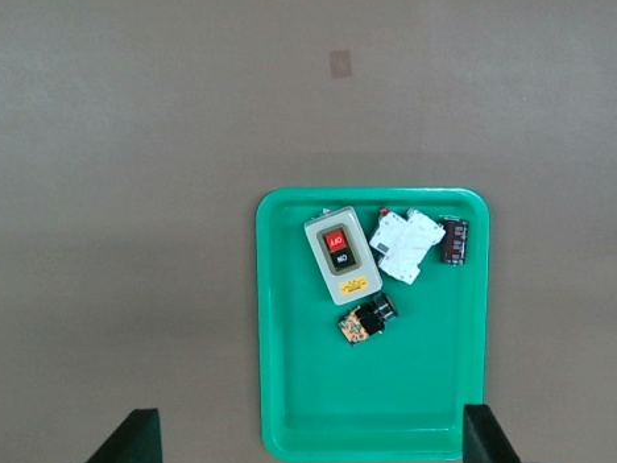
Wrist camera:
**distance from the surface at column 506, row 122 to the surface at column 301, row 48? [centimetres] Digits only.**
25.0

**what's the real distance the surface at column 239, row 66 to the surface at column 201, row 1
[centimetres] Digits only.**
8.1

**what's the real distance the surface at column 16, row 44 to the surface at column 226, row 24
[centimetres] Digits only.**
23.7

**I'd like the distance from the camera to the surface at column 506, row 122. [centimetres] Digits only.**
57.2

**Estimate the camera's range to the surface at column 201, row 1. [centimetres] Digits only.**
57.2

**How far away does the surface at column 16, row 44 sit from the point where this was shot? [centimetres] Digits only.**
59.2

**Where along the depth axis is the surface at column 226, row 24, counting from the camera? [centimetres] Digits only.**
57.5

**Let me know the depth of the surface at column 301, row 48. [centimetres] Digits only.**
57.4

